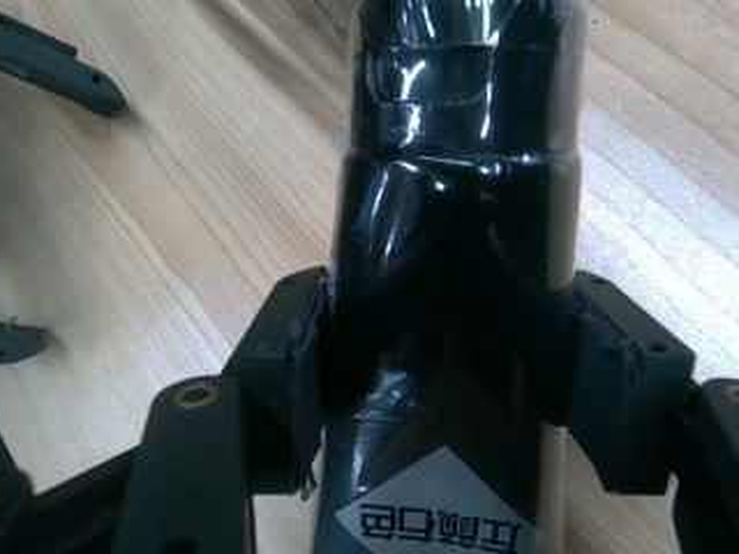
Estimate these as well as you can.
Q1. Checking: how far is the surface at (384,174) from my camera right now?
A1. about 0.075 metres

Q2. Less than 0.2 metres from the camera: is that where the black cylindrical bottle at (451,229) is?
A2. yes

Q3. How far is the surface at (682,522) from me, looking through this camera?
A3. about 0.066 metres

Q4. Distance, the surface at (137,165) to the surface at (116,328)?
A4. about 0.057 metres

Q5. please estimate depth for the surface at (626,391)
A5. about 0.069 metres

Q6. depth from camera for the surface at (137,165)
A6. about 0.178 metres

Q7. If I'm looking through this camera, how far away is the surface at (680,382)?
A7. about 0.067 metres

